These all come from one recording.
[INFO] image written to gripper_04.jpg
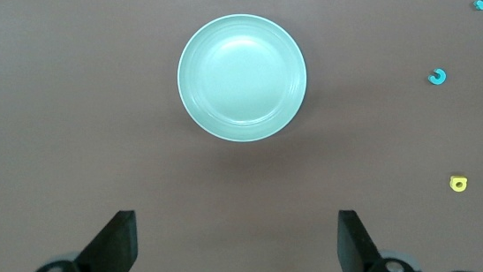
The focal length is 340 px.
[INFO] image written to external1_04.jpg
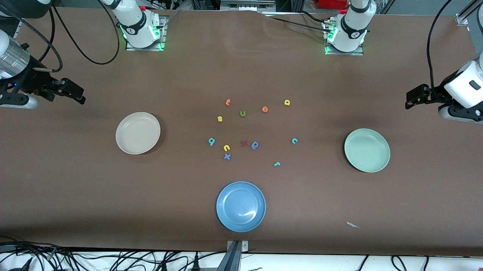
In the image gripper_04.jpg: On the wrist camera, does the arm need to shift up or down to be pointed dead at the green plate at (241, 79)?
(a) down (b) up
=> b
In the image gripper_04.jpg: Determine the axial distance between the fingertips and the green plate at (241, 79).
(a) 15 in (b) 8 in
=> a
